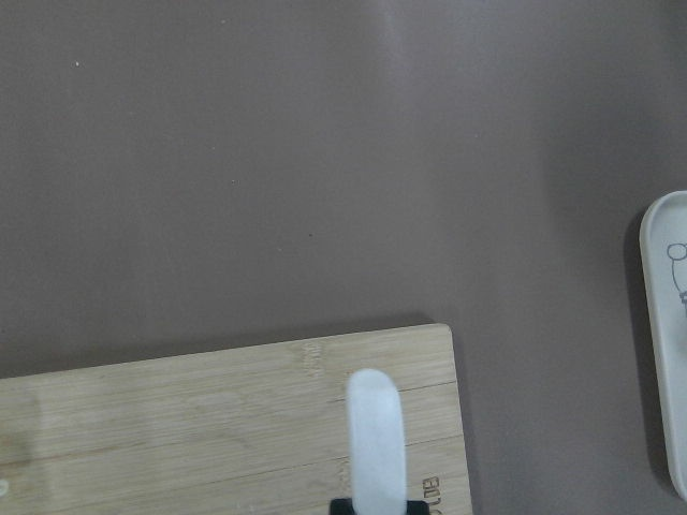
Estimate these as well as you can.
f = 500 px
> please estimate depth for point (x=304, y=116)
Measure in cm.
It's 29.6 centimetres away.
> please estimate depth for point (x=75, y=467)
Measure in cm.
It's 23.9 centimetres away.
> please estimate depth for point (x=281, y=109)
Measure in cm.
It's 29.3 centimetres away.
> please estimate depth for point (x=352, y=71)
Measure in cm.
It's 30.6 centimetres away.
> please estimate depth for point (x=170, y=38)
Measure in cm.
It's 28.1 centimetres away.
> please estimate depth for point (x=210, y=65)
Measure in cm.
It's 28.5 centimetres away.
